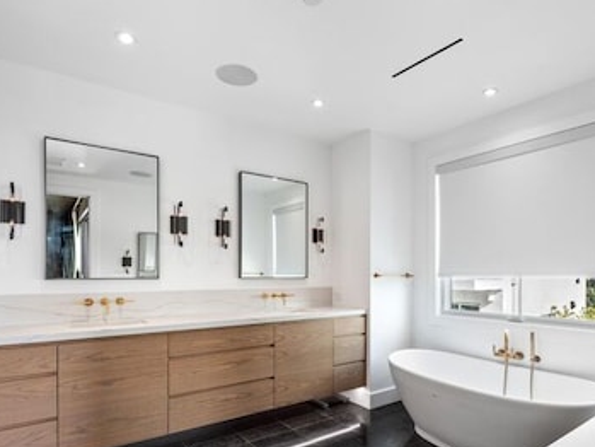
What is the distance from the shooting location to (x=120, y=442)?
7.56 feet

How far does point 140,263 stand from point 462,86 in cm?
272

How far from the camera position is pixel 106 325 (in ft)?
8.48

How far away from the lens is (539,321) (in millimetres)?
2760

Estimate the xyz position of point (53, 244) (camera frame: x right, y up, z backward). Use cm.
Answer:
(-163, -18, -279)

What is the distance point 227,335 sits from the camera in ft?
9.10

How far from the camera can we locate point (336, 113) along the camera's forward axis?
11.2ft

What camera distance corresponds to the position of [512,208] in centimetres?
301

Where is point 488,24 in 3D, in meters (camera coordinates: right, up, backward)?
(1.06, 1.05, -2.16)

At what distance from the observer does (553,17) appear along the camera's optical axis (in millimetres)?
2064

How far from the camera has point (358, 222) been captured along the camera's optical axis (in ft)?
12.1

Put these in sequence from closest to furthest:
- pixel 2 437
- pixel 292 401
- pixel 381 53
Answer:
1. pixel 2 437
2. pixel 381 53
3. pixel 292 401

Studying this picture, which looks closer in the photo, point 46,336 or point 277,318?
point 46,336

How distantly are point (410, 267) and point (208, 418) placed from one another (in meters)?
2.31

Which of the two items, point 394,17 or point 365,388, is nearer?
point 394,17

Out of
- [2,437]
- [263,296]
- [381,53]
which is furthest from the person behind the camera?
[263,296]

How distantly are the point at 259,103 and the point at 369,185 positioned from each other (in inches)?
46.5

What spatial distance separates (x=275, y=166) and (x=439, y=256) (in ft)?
5.88

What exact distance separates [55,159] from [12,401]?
1.58 meters

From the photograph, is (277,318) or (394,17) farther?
(277,318)

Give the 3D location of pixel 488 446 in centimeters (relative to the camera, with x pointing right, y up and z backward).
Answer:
(117, -136, -207)

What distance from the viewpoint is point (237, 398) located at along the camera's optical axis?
2.72 m

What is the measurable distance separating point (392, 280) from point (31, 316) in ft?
9.37
